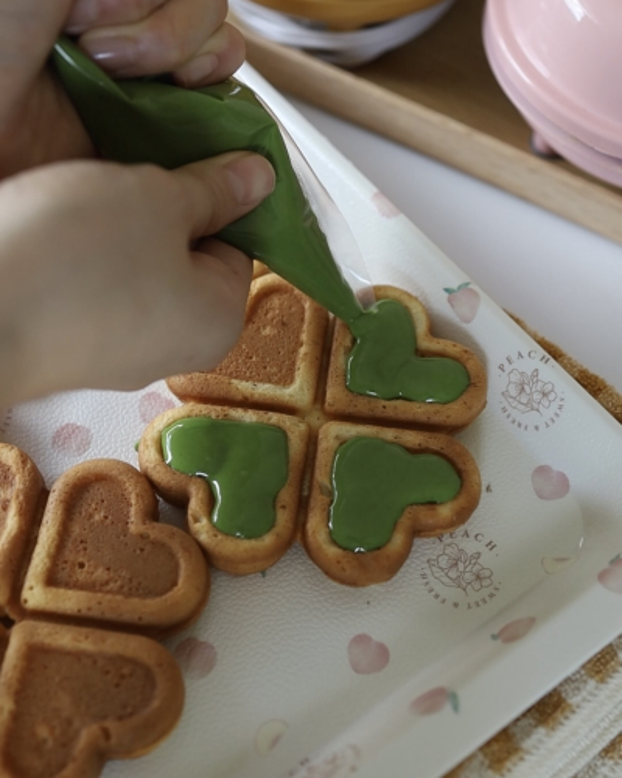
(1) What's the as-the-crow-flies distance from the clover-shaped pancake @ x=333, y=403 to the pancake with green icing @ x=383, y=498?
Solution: Approx. 3.7 cm.
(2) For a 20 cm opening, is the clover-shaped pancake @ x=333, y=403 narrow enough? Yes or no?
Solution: Yes.
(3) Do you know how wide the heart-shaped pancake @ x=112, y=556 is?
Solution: Approx. 5.2 cm.
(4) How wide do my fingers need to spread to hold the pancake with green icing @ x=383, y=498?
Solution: Approx. 5.4 cm.
